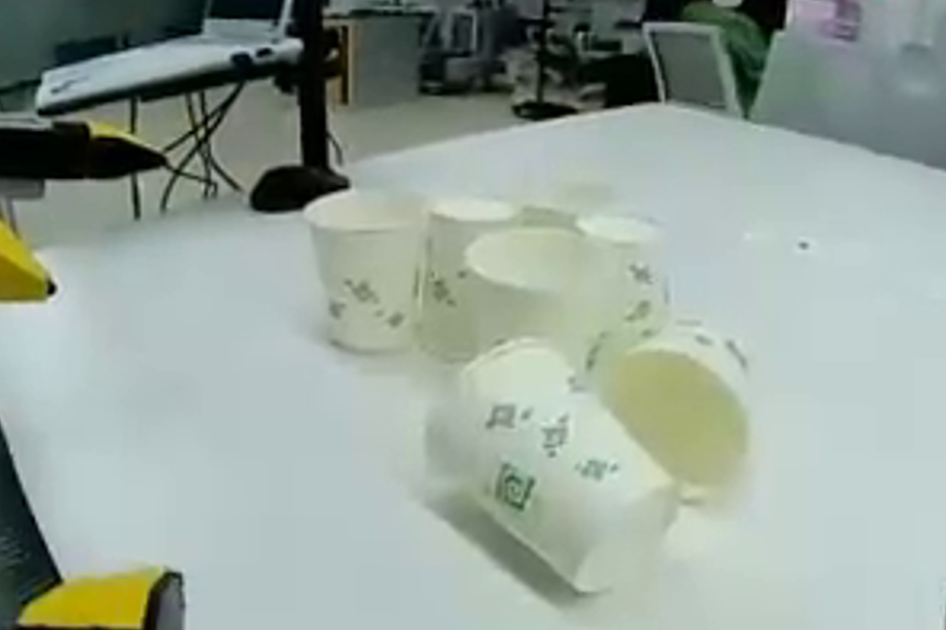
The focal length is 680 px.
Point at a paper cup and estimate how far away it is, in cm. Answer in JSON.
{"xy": [369, 231], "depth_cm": 35.1}
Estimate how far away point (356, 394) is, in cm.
35.3
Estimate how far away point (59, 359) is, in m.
0.35
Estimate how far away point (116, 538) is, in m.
0.23
